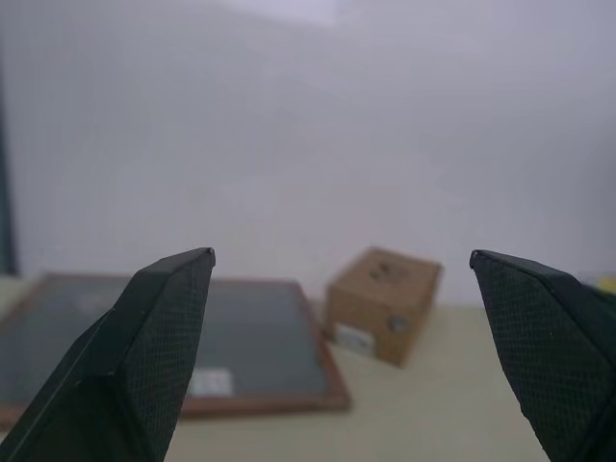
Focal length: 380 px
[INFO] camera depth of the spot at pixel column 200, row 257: 0.09 m.
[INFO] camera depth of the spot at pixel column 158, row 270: 0.08 m.
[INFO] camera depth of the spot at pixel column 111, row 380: 0.06 m.
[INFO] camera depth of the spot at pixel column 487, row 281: 0.09 m.
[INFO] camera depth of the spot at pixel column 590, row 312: 0.06 m.
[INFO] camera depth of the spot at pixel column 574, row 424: 0.06 m.
